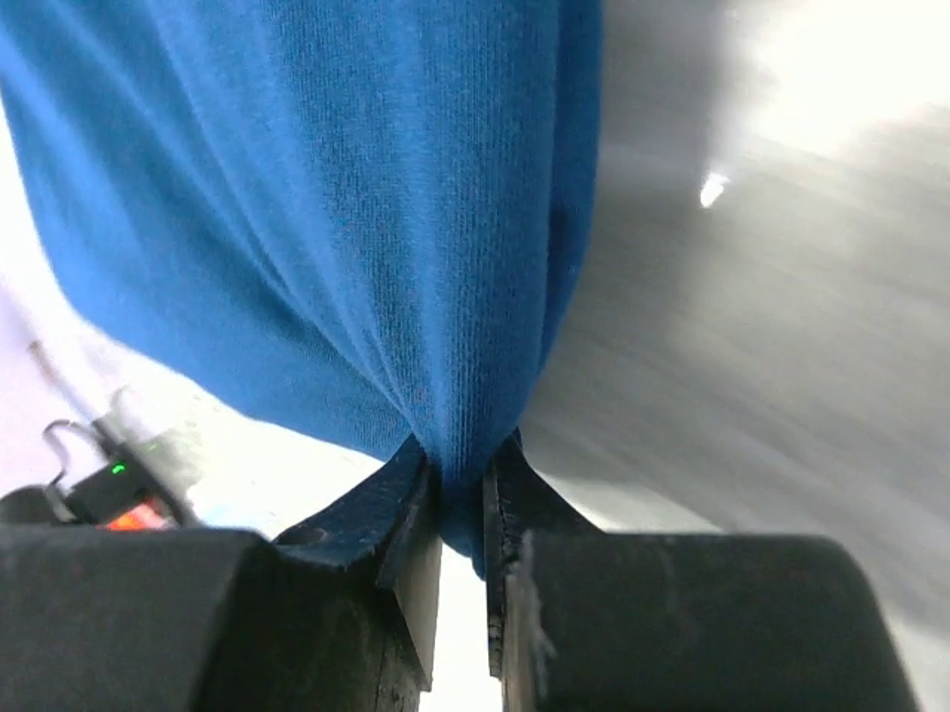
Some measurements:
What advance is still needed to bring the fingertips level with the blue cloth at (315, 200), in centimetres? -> 2 cm along the approach axis.
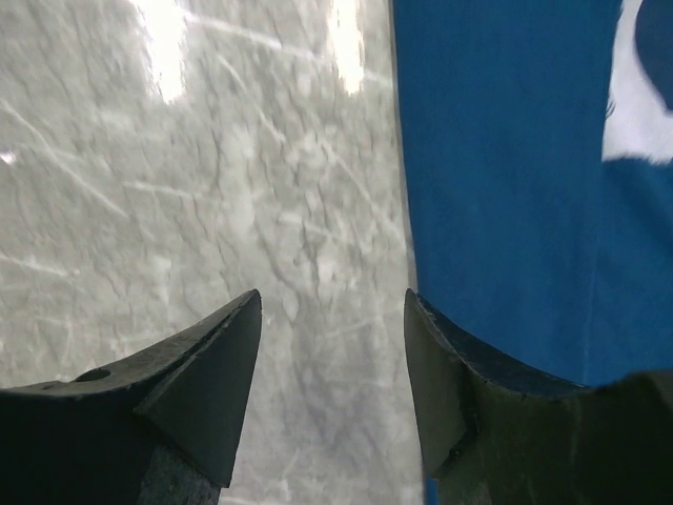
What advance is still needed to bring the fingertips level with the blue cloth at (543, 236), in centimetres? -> 6 cm along the approach axis.
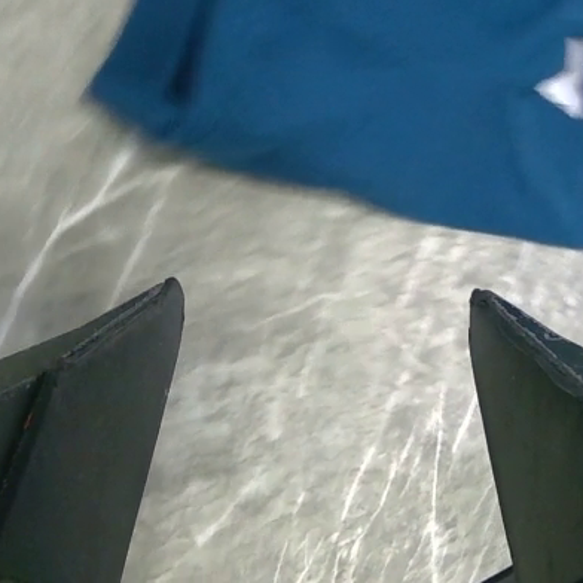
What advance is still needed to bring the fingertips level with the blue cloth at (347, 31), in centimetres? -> 15 cm along the approach axis.
